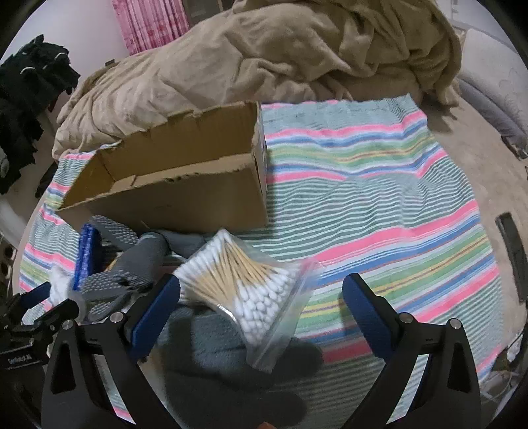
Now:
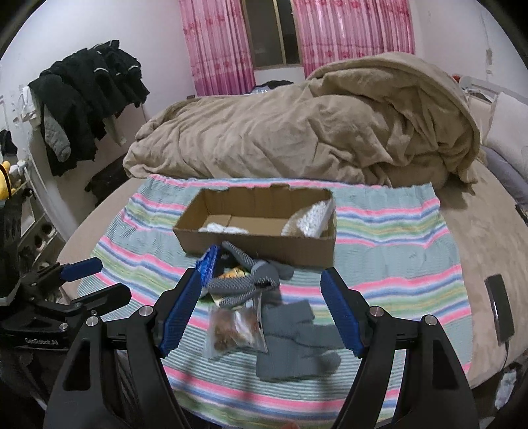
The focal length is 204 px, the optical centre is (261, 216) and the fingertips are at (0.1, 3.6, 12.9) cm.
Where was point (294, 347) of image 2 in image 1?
[219, 391]
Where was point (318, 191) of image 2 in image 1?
[237, 108]
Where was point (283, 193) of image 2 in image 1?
[187, 123]
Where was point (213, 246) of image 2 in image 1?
[87, 224]
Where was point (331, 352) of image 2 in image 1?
[282, 392]
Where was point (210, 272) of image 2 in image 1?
[85, 266]
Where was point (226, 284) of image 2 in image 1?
[95, 286]
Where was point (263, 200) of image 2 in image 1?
[165, 143]
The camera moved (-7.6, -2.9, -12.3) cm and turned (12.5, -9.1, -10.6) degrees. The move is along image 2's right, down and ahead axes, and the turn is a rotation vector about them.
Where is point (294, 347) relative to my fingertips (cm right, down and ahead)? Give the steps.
Same point in image 1: (219, 391)
Lens distortion: too large to triangulate
Estimated depth ~ 19.2 cm
Right of the camera ~ 3.7 cm
Down from the camera ~ 14.7 cm
Offset = (right, down, depth) - fingertips = (3.7, 14.7, 19.2) - (0.1, 3.6, 12.9) = (3.6, 11.1, 6.3) cm
Between the fingers? no
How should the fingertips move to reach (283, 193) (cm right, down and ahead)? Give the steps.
Same point in image 1: (187, 123)
Lens distortion: too large to triangulate
Estimated depth ~ 36.6 cm
Right of the camera ~ 4.1 cm
Down from the camera ~ -4.2 cm
Offset = (right, down, depth) - fingertips = (4.1, -4.2, 36.6) - (0.1, 3.6, 12.9) = (4.0, -7.8, 23.7) cm
Between the fingers? no
